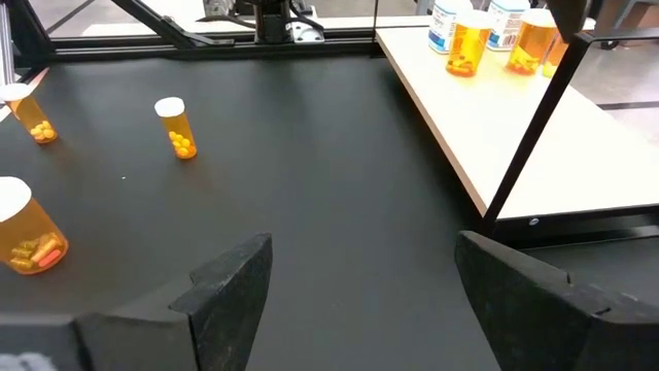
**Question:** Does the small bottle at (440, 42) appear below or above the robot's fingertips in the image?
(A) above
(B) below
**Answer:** A

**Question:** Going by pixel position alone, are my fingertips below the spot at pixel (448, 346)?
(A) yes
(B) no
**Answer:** B

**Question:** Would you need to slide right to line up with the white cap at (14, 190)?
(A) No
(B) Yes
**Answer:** A

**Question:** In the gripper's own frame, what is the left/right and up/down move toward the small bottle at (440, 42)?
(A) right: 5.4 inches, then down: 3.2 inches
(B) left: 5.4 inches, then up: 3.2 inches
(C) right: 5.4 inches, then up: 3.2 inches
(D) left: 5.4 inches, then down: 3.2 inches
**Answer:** C

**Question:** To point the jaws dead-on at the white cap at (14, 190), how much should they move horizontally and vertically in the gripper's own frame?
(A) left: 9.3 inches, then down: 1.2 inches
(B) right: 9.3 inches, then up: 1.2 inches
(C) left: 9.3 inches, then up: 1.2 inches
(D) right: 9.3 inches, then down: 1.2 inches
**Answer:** A

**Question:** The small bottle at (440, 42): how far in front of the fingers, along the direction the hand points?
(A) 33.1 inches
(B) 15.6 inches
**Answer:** B

